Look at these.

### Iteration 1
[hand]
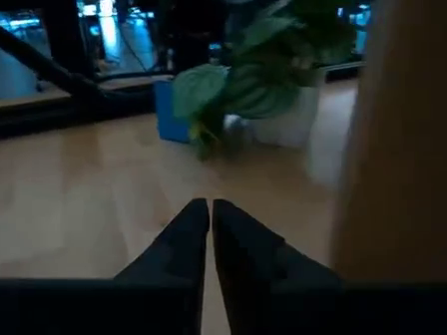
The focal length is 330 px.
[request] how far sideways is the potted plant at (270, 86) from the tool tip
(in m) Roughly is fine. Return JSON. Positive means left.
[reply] {"left_m": -0.08}

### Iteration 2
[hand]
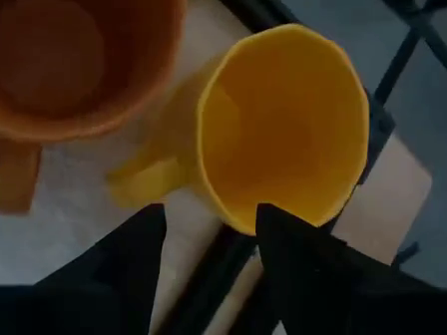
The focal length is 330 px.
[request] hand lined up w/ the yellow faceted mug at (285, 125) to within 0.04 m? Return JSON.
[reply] {"result": false}
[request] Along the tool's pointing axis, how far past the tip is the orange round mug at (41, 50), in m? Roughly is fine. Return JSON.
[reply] {"result_m": 0.08}
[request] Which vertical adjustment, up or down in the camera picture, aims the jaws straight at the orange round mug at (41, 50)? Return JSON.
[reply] {"result": "up"}
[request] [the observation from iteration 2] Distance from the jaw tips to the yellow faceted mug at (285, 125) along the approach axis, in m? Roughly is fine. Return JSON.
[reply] {"result_m": 0.10}
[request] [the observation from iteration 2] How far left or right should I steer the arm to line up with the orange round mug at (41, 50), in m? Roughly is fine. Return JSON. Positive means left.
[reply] {"left_m": 0.08}
